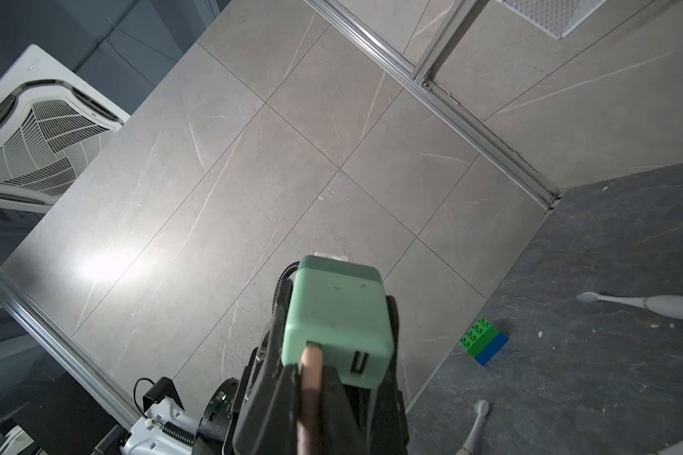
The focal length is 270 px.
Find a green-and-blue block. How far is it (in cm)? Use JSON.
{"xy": [501, 339], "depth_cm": 47.3}
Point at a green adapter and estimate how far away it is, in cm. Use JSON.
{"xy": [338, 318], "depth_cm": 10.2}
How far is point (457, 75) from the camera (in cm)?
61.1
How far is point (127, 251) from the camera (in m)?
0.650
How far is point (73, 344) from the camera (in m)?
0.625
